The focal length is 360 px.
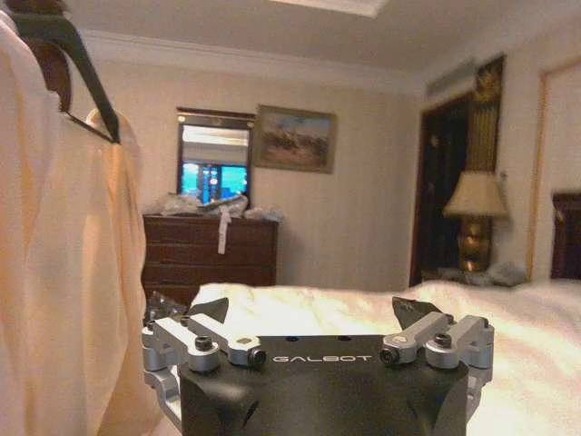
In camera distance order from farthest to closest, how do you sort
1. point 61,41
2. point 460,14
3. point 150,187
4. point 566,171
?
point 150,187 > point 460,14 > point 566,171 > point 61,41

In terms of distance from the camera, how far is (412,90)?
3.930 meters

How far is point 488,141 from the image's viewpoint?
2.857 m

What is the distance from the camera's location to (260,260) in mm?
3183

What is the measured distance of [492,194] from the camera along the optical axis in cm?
252.1

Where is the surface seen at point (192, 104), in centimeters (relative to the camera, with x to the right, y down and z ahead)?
(-97.6, -115.0, 348.6)

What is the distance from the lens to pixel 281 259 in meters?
3.748

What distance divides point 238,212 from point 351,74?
6.367 ft

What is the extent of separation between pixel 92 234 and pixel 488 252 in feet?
9.652

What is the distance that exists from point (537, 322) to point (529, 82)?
2.046 metres

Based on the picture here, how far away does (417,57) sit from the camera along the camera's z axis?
3497 millimetres

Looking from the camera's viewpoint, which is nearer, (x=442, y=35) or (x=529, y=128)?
(x=529, y=128)

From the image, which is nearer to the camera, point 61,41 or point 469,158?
point 61,41

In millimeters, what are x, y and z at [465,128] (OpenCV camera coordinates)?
(1691, -918, 3472)

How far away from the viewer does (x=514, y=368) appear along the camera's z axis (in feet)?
3.136

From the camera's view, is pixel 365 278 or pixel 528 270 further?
pixel 365 278

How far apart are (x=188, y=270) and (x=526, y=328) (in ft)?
8.256

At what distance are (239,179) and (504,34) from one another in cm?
254.9

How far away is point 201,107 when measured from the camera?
3505mm

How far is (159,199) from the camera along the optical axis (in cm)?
312.1

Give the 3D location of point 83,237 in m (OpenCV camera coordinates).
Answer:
(-0.326, 0.023, 0.558)

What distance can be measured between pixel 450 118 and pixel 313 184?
1550 mm

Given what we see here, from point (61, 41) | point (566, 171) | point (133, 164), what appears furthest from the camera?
point (566, 171)
